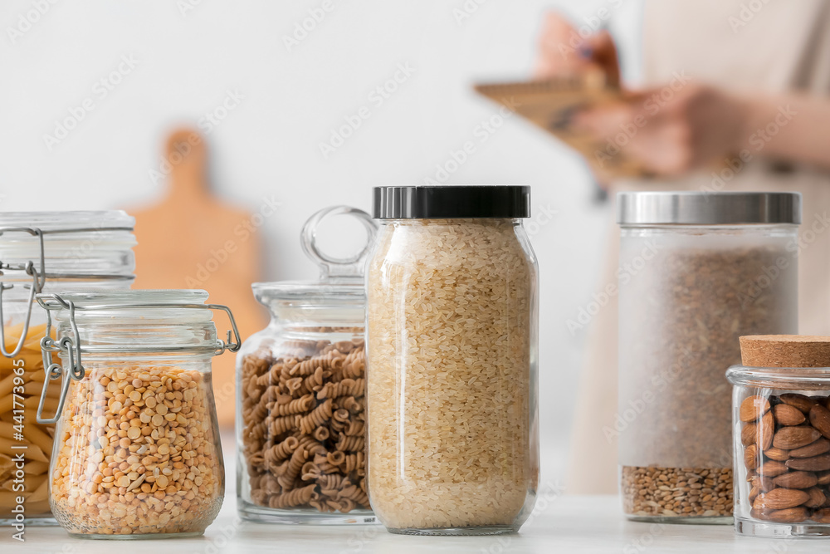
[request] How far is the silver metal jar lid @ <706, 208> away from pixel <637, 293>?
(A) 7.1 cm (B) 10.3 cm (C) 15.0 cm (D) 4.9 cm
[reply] A
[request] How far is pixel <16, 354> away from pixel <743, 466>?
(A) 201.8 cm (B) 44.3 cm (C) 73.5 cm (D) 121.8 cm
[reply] B
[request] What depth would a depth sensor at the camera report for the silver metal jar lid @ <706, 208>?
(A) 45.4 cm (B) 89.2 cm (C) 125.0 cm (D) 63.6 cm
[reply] B
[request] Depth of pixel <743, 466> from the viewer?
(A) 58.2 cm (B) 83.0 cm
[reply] B
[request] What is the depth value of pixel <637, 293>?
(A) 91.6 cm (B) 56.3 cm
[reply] A
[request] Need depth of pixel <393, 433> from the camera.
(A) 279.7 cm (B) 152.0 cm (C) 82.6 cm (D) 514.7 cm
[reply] C
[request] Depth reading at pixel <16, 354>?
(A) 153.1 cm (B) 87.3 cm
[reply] B
